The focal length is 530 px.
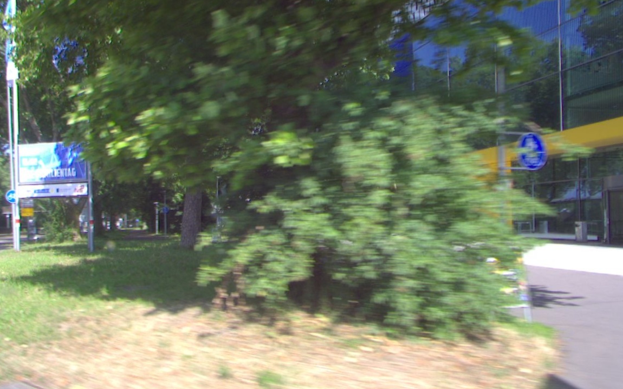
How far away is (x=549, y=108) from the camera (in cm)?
5605

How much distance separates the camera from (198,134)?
235 inches

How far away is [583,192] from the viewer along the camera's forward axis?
27.4 meters

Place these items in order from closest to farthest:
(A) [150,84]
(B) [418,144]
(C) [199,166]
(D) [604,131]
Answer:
(B) [418,144] < (A) [150,84] < (C) [199,166] < (D) [604,131]

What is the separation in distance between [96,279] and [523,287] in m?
8.09

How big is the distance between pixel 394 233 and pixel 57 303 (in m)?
5.41

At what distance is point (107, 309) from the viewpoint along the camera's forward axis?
7.10 m

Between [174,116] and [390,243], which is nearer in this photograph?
[390,243]

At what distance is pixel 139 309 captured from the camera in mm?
7122

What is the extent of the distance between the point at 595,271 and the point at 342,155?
13.8 metres

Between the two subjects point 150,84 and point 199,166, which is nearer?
point 150,84

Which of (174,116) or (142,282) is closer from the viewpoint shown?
(174,116)

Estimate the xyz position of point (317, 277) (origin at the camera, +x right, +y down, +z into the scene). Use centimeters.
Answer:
(7, 111, 741)

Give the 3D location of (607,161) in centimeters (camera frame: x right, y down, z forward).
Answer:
(3079, -328, 5822)

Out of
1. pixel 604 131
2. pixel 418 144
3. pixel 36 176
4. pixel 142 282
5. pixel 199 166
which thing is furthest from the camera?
pixel 604 131

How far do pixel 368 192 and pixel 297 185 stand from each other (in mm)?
1038

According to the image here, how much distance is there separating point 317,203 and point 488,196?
224 cm

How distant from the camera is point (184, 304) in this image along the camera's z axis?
7.46m

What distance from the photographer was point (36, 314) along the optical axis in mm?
7054

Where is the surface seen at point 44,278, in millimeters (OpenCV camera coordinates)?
(-5623, 1706, 10785)

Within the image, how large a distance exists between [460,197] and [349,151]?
4.46 feet

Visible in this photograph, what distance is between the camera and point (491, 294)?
6.06 m

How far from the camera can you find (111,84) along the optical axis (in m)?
5.75
